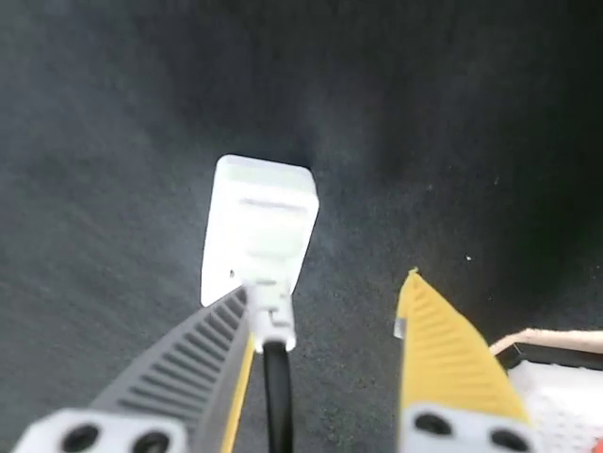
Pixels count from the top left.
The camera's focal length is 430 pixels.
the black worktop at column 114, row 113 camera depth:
13 cm
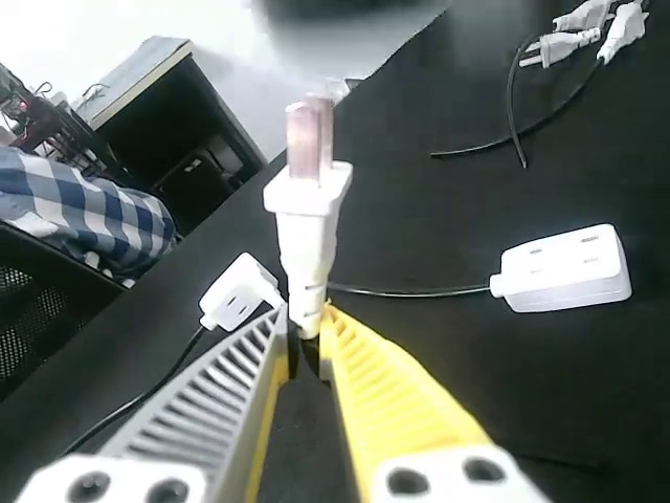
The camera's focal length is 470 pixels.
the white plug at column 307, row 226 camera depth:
11 cm
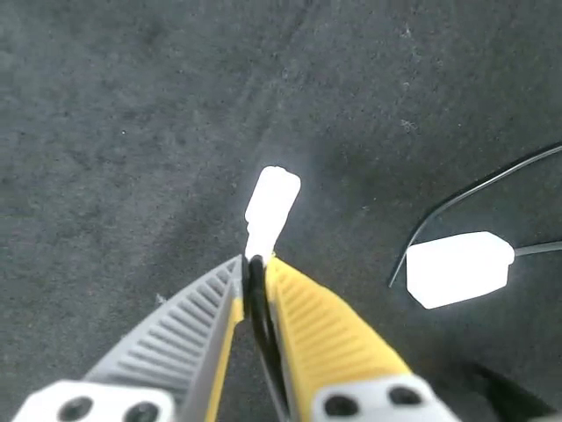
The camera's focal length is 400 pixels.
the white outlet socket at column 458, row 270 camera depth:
22 cm
